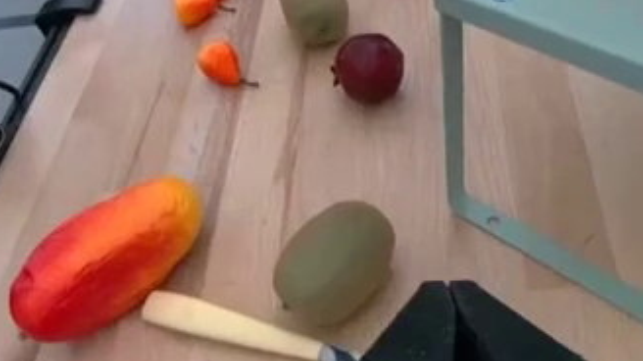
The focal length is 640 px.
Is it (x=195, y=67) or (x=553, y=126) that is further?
(x=195, y=67)

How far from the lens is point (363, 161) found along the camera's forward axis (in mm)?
417

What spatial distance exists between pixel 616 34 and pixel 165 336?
0.281 m

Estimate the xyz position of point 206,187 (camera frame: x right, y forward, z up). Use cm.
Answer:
(-7.6, 43.3, -0.5)

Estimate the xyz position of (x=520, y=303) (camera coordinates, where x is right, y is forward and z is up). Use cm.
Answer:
(10.6, 32.6, -6.5)

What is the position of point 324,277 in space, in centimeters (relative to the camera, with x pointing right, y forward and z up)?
(0.2, 31.8, -4.9)

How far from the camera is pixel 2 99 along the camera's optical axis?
531mm

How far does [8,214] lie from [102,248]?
5.80 inches

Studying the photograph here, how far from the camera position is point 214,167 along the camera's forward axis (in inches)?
17.47

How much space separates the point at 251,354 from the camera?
0.346 meters

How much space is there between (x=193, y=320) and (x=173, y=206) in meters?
0.066

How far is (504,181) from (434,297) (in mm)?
300

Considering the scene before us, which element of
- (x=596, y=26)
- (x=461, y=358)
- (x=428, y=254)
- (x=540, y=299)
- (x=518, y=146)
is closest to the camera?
(x=461, y=358)

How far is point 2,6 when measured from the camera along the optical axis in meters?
2.404

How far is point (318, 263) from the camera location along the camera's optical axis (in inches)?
12.67

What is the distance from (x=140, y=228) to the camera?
360 mm

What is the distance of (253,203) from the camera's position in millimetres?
415

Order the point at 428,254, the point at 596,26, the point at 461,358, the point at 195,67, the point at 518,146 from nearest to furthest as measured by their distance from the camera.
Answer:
1. the point at 461,358
2. the point at 596,26
3. the point at 428,254
4. the point at 518,146
5. the point at 195,67

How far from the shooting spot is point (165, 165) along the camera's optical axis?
1.496 ft

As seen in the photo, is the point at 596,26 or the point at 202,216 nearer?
the point at 596,26

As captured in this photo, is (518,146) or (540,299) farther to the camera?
(518,146)

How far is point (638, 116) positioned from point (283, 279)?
24.7 cm

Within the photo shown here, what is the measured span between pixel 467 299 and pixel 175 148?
394 mm
